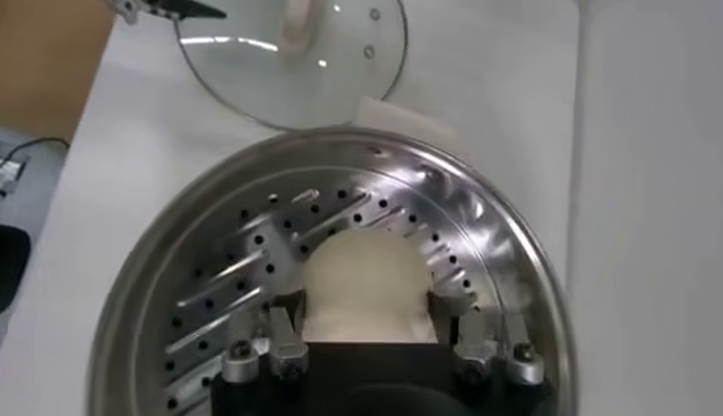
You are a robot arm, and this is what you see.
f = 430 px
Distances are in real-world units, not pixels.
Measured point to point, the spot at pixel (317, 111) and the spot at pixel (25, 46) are 110.4cm apart.
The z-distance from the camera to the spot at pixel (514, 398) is 14.4cm.
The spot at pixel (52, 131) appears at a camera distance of 109.2cm.
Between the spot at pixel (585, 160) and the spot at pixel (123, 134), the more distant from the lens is the spot at pixel (585, 160).
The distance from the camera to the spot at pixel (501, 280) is 32.3cm.
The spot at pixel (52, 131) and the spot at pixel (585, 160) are 122.8cm apart.
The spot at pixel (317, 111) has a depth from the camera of 50.9cm.
